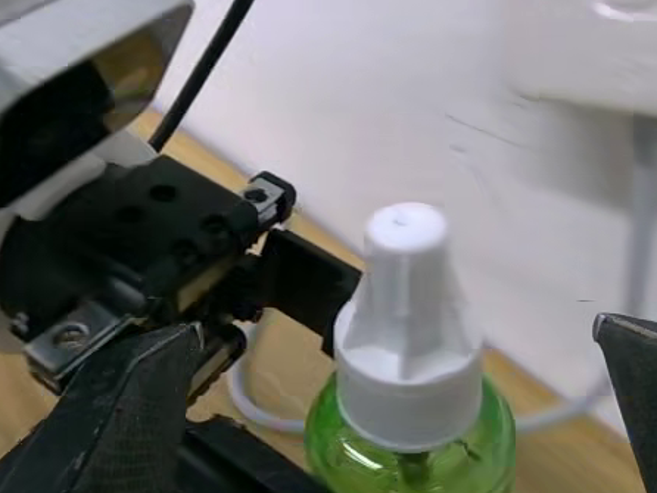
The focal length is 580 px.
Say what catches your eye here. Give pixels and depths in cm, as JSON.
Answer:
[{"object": "white cap", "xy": [407, 314], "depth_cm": 8.9}]

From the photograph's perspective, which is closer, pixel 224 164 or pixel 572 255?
pixel 572 255

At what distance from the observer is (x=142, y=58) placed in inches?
3.66

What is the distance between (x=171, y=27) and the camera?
9.2cm

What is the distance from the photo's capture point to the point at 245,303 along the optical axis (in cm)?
15.8

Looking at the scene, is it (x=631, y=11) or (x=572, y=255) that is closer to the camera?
(x=631, y=11)

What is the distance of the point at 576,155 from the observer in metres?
0.227

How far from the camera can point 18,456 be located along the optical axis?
0.065 m

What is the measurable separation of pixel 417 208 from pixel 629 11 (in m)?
0.114

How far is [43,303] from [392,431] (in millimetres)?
80

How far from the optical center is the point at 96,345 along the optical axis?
11.2cm

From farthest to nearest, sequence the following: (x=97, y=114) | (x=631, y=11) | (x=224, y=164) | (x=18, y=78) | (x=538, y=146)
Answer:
(x=224, y=164) → (x=538, y=146) → (x=631, y=11) → (x=97, y=114) → (x=18, y=78)

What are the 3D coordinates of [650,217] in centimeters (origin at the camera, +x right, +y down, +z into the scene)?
(12.2, -1.1, 21.4)

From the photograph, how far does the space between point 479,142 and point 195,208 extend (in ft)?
0.556

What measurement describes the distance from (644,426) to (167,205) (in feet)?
0.346

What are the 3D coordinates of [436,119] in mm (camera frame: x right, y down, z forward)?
(52, -60, 280)

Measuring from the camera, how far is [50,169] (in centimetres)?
10.3

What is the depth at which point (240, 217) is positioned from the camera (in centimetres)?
13.8
